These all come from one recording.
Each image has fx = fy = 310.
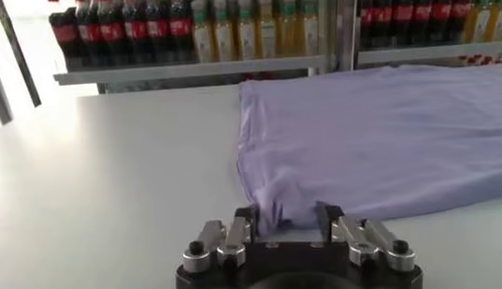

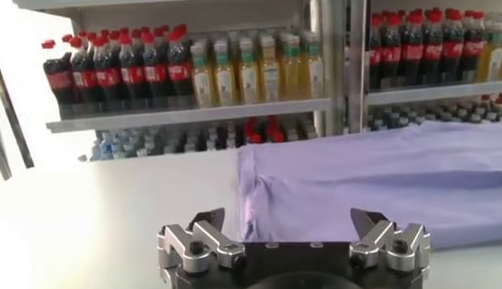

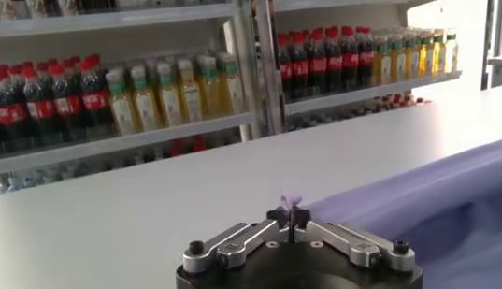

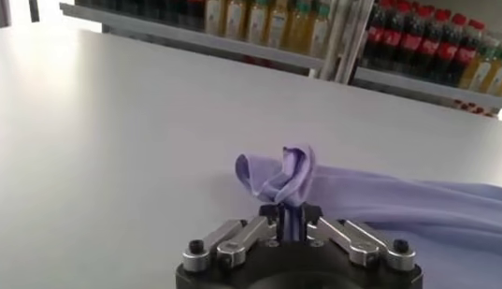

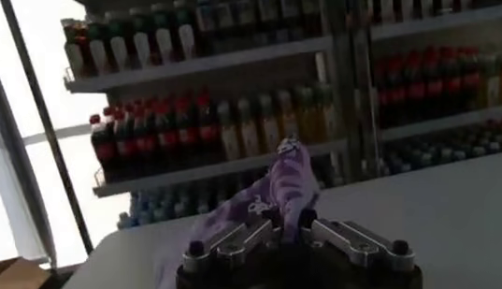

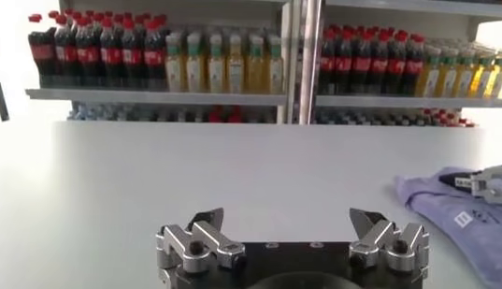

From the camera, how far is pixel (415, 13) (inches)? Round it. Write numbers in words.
fifty-six inches
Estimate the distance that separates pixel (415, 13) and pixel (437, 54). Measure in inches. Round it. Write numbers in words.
sixteen inches
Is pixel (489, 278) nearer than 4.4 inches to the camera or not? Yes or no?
no
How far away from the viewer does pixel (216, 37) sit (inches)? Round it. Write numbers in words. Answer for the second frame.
forty-three inches
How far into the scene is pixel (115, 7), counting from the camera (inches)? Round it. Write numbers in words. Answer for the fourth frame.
thirty-nine inches
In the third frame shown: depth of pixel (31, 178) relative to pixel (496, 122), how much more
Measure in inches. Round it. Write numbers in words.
twenty-five inches
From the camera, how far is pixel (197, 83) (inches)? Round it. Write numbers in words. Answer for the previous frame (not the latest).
fifty-four inches
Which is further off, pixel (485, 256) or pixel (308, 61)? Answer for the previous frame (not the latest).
pixel (308, 61)
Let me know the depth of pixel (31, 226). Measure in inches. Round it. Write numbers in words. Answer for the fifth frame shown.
seventy-two inches
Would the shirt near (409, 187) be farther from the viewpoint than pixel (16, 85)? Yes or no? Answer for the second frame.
no
